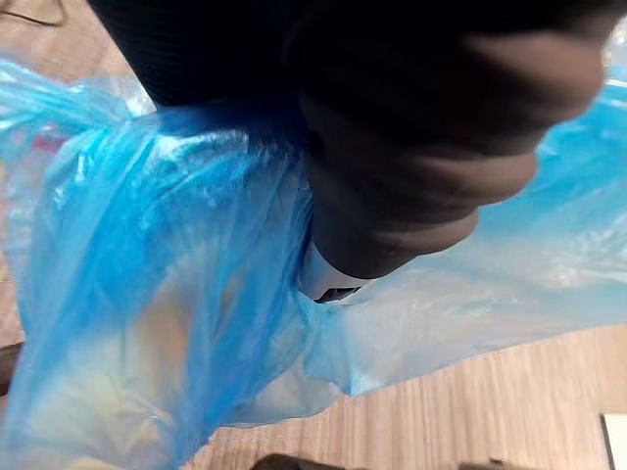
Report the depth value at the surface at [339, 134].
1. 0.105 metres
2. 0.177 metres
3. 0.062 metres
3. 0.062 metres
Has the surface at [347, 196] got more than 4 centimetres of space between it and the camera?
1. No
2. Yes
2. Yes
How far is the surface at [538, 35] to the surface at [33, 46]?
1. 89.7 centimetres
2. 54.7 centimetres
1. 89.7 centimetres
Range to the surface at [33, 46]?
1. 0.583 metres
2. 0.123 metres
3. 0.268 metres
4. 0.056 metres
1. 0.583 metres
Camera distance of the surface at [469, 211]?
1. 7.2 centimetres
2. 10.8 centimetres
1. 7.2 centimetres
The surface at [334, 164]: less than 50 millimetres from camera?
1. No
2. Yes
1. No
